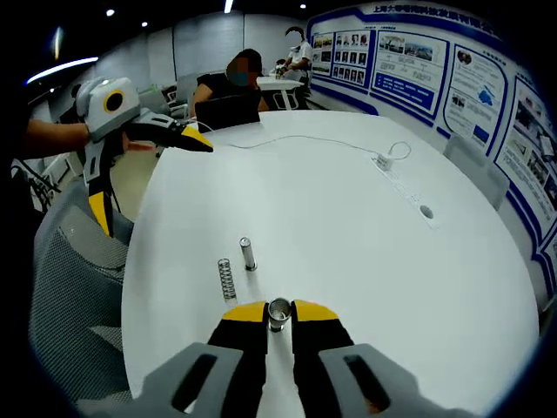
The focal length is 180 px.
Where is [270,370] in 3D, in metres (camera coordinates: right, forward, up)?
(-0.012, 0.143, -0.165)

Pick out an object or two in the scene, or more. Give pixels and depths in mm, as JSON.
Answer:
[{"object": "bare pin", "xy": [248, 252], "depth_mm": 199}, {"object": "loose spring", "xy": [227, 279], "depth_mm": 214}, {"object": "held spring", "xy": [278, 312], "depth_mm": 112}]

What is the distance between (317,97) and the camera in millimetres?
3588

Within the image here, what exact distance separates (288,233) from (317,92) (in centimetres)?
442.2

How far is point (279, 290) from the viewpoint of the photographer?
0.695ft

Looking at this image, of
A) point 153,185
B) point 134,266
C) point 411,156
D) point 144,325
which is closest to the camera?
point 144,325

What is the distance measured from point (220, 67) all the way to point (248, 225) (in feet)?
14.924

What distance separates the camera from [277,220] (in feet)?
0.946

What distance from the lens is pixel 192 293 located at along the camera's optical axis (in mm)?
199

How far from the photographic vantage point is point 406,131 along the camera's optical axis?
73.3cm

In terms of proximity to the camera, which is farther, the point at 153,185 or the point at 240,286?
the point at 153,185

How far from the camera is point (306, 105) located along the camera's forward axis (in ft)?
7.761

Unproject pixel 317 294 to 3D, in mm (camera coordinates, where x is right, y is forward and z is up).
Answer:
(43, 207, -97)

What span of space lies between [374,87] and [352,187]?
8.957 ft

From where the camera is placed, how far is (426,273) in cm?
22.0

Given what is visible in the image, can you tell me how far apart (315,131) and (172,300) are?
588mm

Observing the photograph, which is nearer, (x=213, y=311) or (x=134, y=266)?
(x=213, y=311)

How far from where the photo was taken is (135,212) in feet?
4.342
